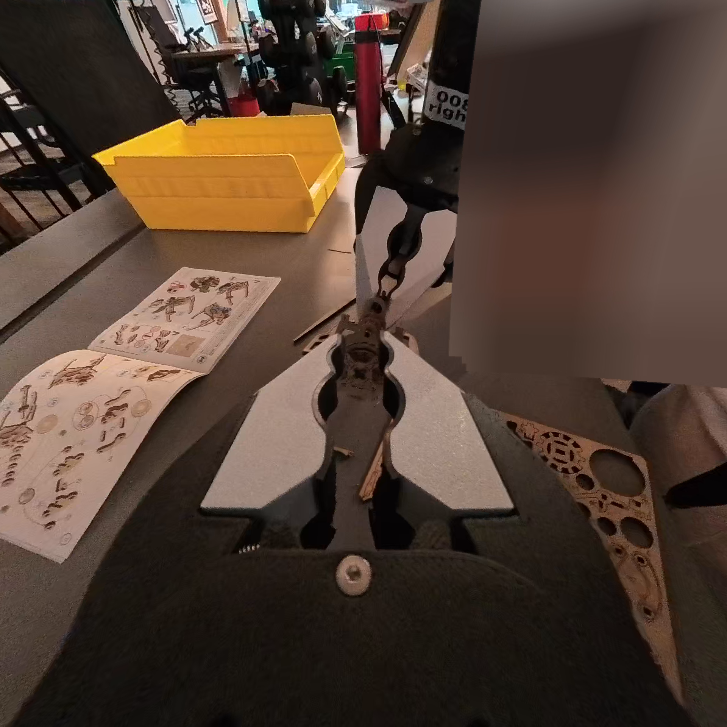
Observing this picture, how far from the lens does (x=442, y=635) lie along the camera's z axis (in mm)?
44

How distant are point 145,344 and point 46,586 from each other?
19.6 centimetres

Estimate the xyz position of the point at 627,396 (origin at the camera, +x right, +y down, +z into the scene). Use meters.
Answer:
(0.347, 0.043, 0.401)

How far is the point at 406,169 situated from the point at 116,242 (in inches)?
18.77

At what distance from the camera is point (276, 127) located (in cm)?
51.7

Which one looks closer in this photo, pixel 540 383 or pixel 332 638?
pixel 332 638

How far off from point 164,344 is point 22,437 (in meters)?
0.119

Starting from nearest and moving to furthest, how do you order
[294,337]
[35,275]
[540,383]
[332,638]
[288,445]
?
[332,638]
[288,445]
[540,383]
[294,337]
[35,275]

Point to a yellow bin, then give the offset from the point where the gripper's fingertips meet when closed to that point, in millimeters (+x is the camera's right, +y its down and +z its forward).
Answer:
(228,177), offset (-173, -225, 240)

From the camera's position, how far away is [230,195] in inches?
16.28

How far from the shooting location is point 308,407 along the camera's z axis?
0.298 ft

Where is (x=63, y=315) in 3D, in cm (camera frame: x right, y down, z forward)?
(-33.8, -5.4, 34.4)

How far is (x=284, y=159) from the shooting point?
36.4cm

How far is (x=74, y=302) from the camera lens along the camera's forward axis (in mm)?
361

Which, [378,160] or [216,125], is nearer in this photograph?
[378,160]

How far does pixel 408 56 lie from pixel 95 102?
883mm

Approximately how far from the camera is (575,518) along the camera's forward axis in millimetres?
62

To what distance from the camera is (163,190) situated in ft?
1.386
